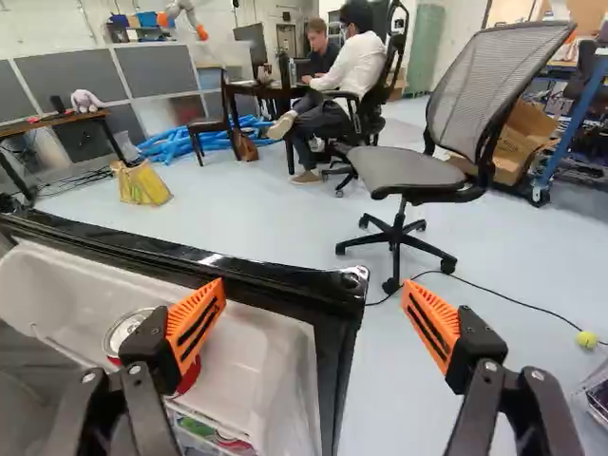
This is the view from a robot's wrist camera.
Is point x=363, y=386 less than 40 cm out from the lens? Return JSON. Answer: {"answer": false}
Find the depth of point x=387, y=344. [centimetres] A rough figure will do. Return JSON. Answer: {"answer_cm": 93}
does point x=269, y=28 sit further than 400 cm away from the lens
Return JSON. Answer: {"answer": true}
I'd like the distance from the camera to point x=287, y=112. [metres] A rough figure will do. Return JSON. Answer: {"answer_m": 1.80}
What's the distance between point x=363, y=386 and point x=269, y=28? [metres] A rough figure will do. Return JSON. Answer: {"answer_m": 11.18}
